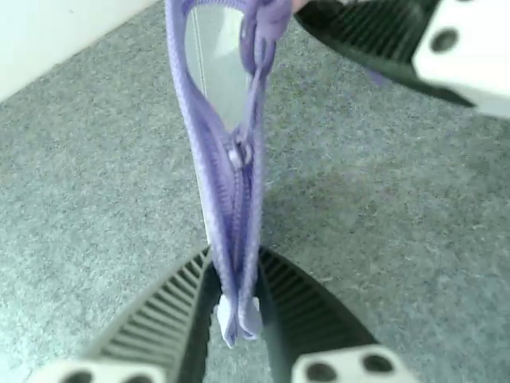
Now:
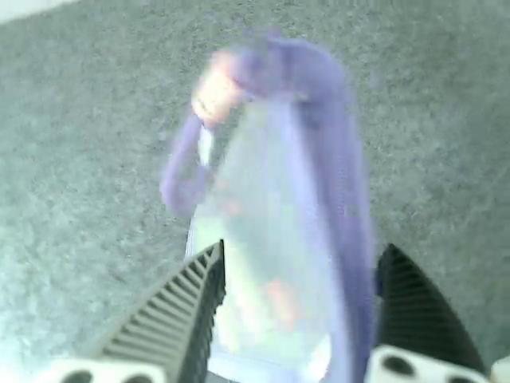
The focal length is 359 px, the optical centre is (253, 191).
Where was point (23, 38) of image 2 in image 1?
[26, 110]
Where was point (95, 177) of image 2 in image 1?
[122, 233]
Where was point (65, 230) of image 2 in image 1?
[107, 293]
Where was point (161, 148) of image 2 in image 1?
[179, 188]
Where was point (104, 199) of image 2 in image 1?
[136, 254]
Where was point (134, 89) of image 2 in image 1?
[140, 134]
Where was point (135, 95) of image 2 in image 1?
[142, 139]
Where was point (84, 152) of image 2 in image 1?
[107, 210]
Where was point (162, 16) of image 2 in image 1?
[150, 50]
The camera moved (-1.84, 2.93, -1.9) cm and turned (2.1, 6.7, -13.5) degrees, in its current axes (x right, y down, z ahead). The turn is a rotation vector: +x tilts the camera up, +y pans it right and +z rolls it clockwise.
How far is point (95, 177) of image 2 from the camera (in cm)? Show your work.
Match in image 1: (122, 233)
Lens distortion: small
Without the rotation = (122, 233) rotated by (-2.1, -6.7, 13.5) degrees = (64, 210)
Shift in y = 210 − 177 = 33 px
Pixels from centre = 210 − 191 = 19 px
Depth = (focal length × move down − pixels from centre × move ahead) ÷ shift = (359 × 2.93 − 19 × (-1.9)) ÷ 33 = (1051.87 − (-36.1)) ÷ 33 = 1087.97 ÷ 33 = 33.0 cm
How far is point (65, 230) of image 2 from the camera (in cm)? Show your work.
Match in image 1: (107, 293)
Lens distortion: small
Without the rotation = (107, 293) rotated by (-2.1, -6.7, 13.5) degrees = (31, 269)
Shift in y = 269 − 230 = 39 px
Pixels from centre = 269 − 191 = 78 px
Depth = (focal length × move down − pixels from centre × move ahead) ÷ shift = (359 × 2.93 − 78 × (-1.9)) ÷ 39 = (1051.87 − (-148.2)) ÷ 39 = 1200.07 ÷ 39 = 30.8 cm
